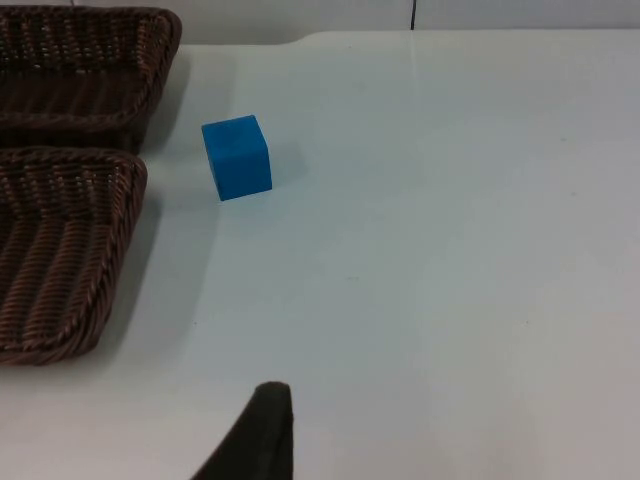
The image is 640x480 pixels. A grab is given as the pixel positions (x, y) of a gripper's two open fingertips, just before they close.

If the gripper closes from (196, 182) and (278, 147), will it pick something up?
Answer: Yes

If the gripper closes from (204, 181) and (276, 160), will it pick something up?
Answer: Yes

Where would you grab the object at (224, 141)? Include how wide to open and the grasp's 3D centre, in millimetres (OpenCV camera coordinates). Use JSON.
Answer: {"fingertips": [[198, 172], [276, 155]], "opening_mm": 72, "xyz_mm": [-73, -84, 550]}

